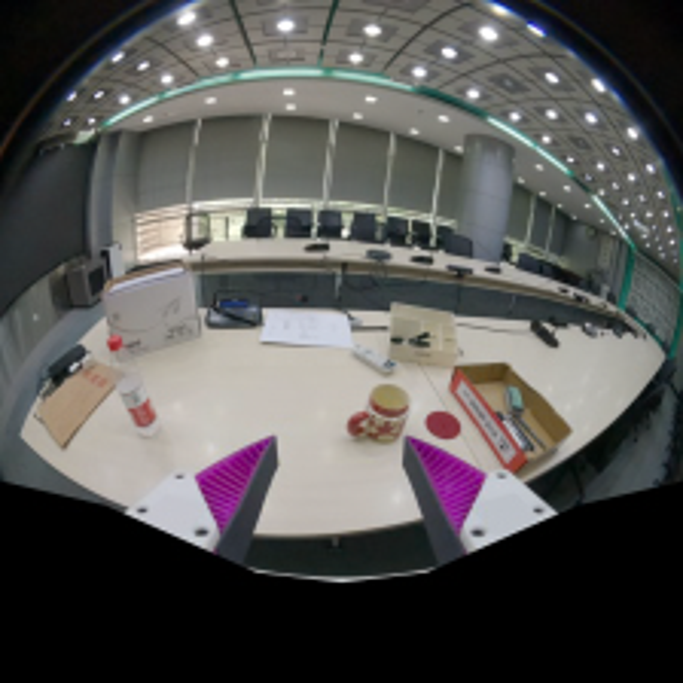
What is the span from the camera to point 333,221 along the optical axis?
4732 mm

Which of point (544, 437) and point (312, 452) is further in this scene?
point (544, 437)

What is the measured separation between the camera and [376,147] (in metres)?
4.491

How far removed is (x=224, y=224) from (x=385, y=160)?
141.28 inches

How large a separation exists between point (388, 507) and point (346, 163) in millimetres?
5679

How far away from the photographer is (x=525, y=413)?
61.1 centimetres

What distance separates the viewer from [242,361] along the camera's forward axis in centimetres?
71.2

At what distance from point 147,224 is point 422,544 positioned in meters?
6.050

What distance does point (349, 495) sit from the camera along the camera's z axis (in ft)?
1.320

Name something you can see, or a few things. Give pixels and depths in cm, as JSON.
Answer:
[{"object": "small cup-like vessel", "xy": [388, 407], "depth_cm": 48.7}, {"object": "open cardboard box", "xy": [507, 413], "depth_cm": 60.3}, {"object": "table", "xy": [260, 391], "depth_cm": 61.4}, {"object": "red-capped bottle", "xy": [138, 404], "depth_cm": 38.8}]

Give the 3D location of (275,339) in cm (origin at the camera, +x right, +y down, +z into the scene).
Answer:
(-21.0, 0.0, 81.7)

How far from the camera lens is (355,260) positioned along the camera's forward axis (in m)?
1.973

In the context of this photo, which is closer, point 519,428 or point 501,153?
point 519,428

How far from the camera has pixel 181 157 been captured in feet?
11.048

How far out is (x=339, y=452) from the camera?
1.594 ft

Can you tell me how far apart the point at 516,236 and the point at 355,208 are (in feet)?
15.953

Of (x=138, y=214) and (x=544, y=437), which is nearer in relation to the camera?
(x=544, y=437)

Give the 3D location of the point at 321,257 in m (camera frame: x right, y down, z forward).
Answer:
(-0.163, -0.623, 1.947)
